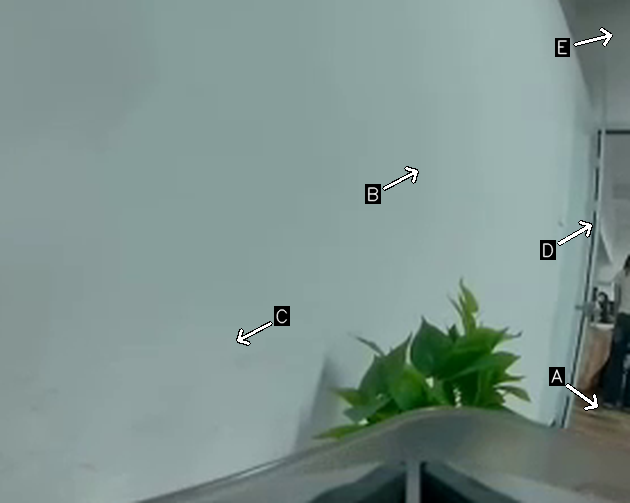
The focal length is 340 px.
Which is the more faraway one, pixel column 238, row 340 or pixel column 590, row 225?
Pixel column 590, row 225 is further away.

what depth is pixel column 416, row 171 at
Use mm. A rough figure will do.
552 millimeters.

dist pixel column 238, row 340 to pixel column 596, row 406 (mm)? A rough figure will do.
Somewhere around 3581 millimeters.

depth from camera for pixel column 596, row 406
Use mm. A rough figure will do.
Maybe 2286 millimeters.

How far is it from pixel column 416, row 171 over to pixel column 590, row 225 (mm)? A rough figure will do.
About 1860 millimeters.

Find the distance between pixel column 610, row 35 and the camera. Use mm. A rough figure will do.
Estimated at 1658 millimeters.

